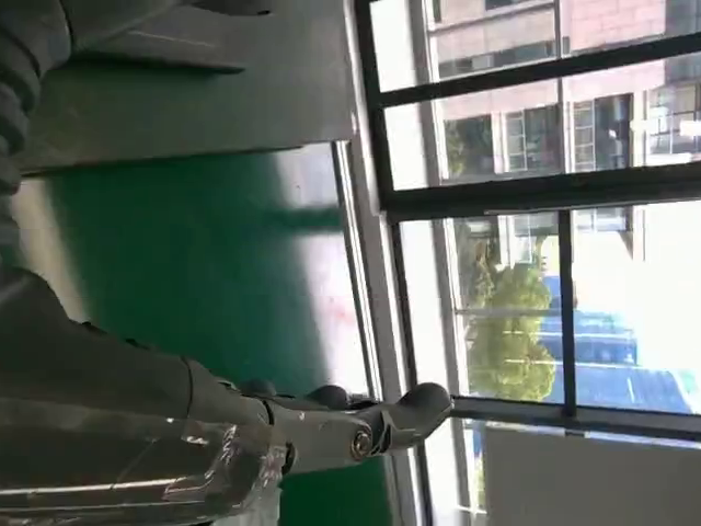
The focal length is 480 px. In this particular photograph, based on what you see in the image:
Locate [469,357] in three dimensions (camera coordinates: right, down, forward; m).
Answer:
(0.665, 0.533, 2.678)

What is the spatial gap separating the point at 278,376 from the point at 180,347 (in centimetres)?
19.5

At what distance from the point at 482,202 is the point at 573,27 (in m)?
0.876

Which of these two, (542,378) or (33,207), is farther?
(542,378)

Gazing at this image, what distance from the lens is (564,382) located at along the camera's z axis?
2.500 m

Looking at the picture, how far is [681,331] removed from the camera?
226.7 centimetres

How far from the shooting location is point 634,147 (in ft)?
7.179

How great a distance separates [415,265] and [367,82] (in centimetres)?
102.1

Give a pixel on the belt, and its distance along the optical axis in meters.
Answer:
[202,264], 0.535 meters

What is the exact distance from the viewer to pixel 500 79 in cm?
232.5

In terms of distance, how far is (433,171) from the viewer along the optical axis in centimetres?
257.2

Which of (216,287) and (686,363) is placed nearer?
(216,287)

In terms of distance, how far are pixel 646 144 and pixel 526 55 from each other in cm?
68.5

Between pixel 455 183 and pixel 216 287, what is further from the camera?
pixel 455 183

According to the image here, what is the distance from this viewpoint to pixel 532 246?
2.430 meters

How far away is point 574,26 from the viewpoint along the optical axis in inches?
85.71

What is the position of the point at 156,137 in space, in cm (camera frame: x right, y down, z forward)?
(-18.2, -11.7, 43.7)

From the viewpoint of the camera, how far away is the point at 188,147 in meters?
0.475
